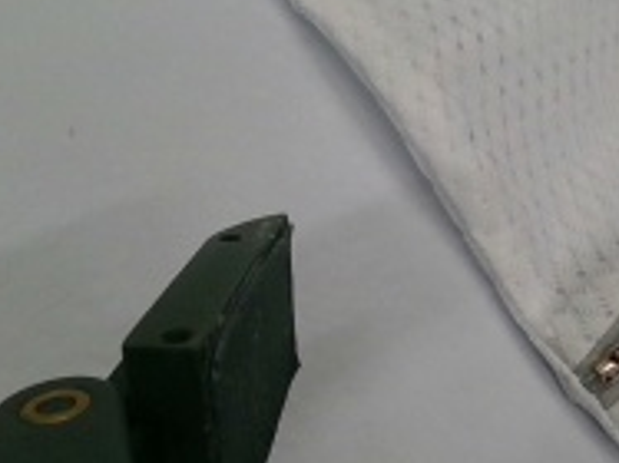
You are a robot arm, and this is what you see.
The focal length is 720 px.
The range from the camera to the spot at pixel (339, 381) is 143 mm.
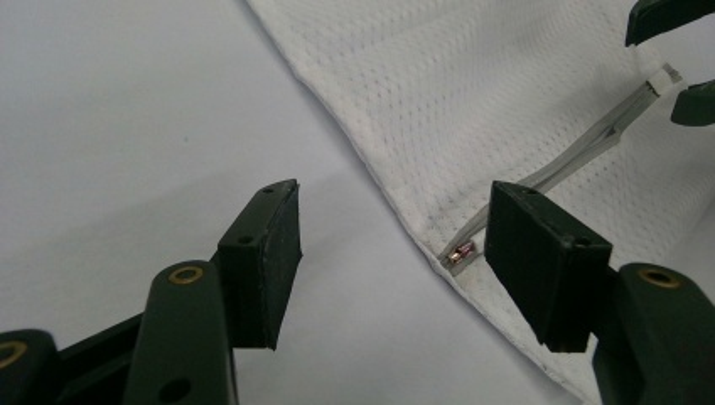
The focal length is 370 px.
The range from the camera to the spot at pixel (152, 113) is 147 mm.
